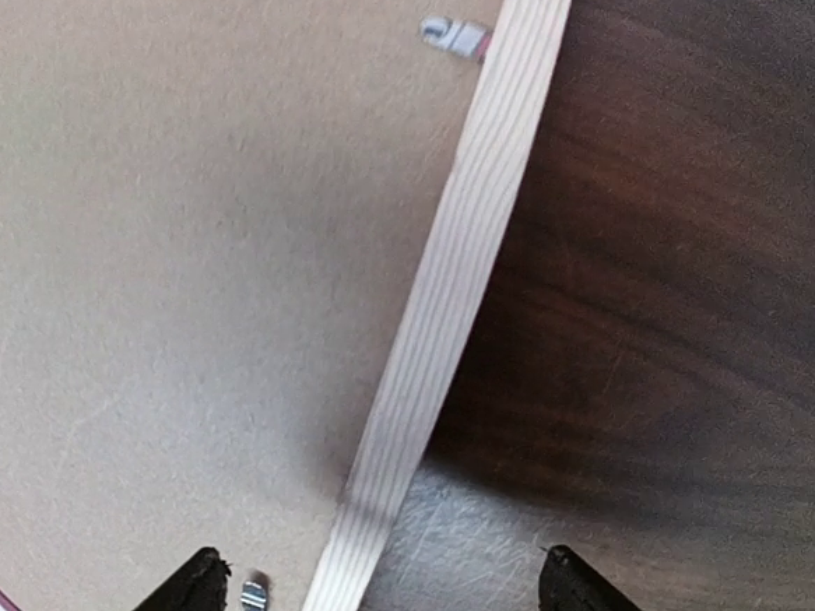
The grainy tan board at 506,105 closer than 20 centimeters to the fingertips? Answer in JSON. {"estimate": true}
